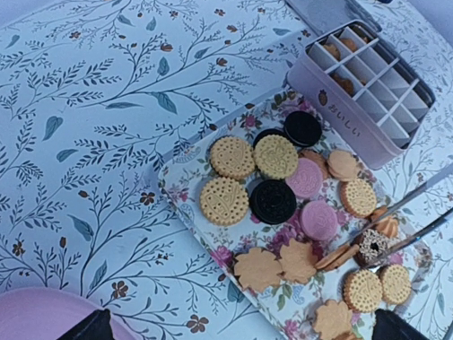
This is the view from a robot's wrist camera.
[request] Which side of the frame, left or right, is free of the pink divided box at pixel <378, 121>?
[reply] left
[request] Which way, left or right, is the correct direction to pan the camera to centre the pink plate at pixel <20, 323>?
[reply] left
[request] Suppose the image is mirrored across its horizontal midline. Is the pink plate at pixel <20, 323> then right or left of centre?
[reply] left
